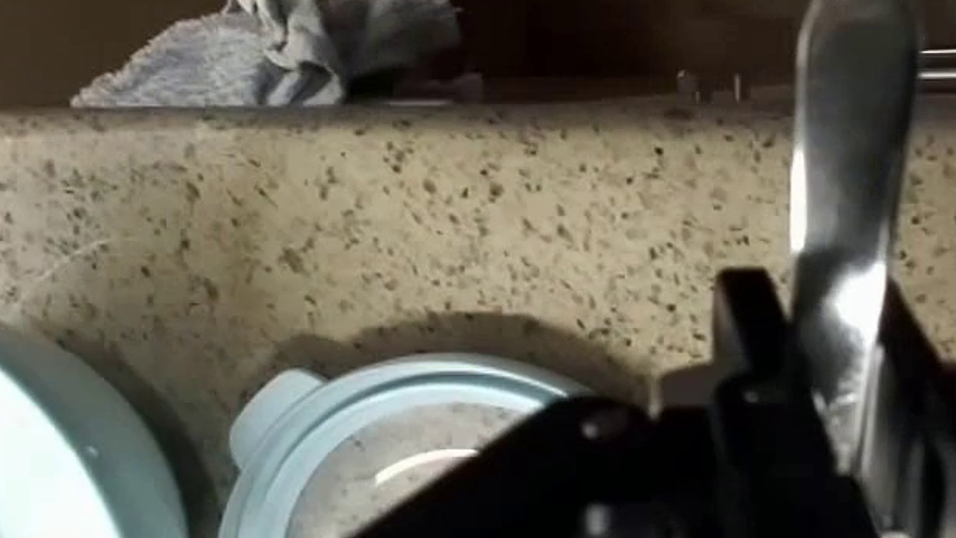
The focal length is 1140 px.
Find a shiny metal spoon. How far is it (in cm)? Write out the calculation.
Pixel: (860, 33)
Endpoints: (792, 217), (894, 222)
Apparent size = √((894 - 792)² + (222 - 217)²) = 102 px
Actual size ≈ 1.2 cm
Distance = focal length × actual size / apparent size = 1140 × 1.2 / 102 = 13.4 cm
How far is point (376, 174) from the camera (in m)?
0.358
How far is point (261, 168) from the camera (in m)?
0.369
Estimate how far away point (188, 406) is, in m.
0.393
